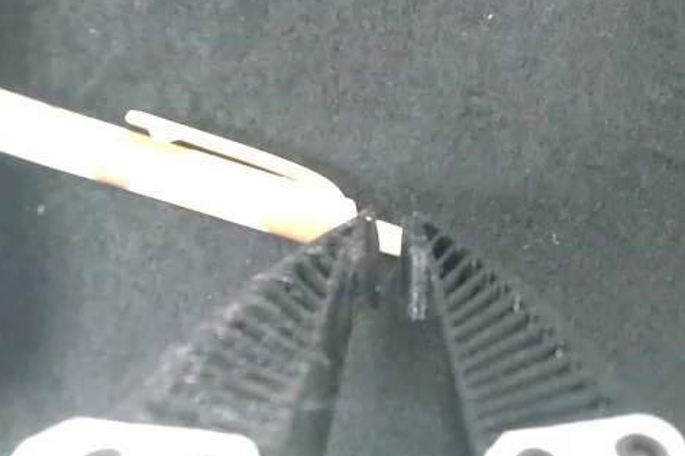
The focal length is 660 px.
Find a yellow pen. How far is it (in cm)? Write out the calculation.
Position in the image: (158, 161)
Edge pixels: (147, 197), (170, 121)
Span in pixels = √((170 − 147)² + (197 − 121)²) = 79 px
Real span ≈ 1.6 cm
Distance from the camera = focal length × real span / span in pixels = 660 × 1.6 / 79 = 13.4 cm
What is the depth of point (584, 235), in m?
0.139
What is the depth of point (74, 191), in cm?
13.0
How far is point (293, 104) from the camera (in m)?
0.134
